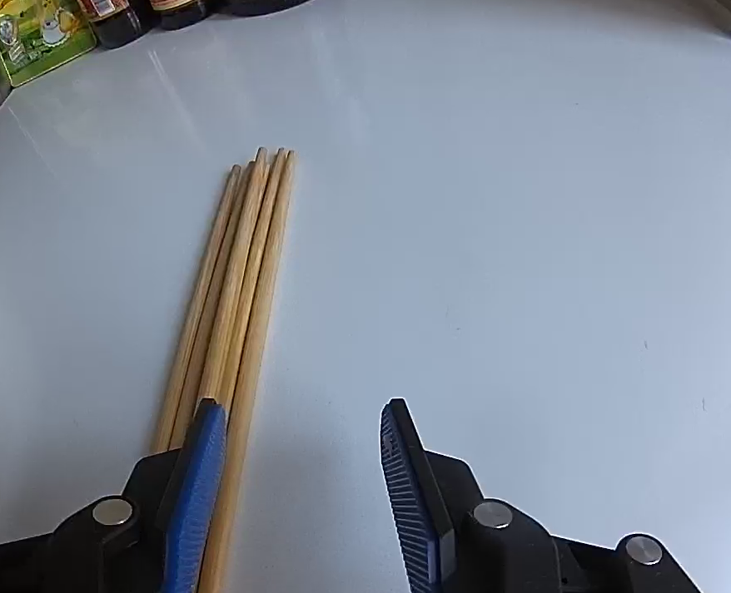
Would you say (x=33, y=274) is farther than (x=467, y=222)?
Yes

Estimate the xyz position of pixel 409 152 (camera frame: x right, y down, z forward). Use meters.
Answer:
(0.021, -0.066, 0.229)

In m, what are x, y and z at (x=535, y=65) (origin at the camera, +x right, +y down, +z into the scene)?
(0.098, -0.127, 0.254)

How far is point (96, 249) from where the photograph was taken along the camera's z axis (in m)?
0.236

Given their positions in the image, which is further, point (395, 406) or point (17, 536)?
point (17, 536)

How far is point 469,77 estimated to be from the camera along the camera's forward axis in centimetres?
25.7

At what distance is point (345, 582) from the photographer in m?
0.131

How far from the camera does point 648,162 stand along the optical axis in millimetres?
200

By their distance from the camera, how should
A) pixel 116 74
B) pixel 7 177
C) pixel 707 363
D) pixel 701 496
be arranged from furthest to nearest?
pixel 116 74, pixel 7 177, pixel 707 363, pixel 701 496

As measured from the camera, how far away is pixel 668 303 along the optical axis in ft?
0.529

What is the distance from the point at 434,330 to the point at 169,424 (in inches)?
3.83

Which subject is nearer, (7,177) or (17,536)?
(17,536)

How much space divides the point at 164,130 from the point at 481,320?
0.230 m

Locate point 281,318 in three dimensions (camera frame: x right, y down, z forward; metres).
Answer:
(-0.031, 0.008, 0.189)

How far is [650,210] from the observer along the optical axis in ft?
0.608

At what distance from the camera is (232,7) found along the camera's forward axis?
372mm

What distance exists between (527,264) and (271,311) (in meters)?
0.097

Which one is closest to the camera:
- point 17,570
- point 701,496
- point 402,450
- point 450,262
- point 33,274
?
point 17,570

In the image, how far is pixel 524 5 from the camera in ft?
0.984

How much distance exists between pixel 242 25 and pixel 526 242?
30.8 cm

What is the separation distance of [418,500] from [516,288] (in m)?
0.109

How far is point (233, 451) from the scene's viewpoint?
0.520 ft

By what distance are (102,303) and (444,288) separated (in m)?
0.151
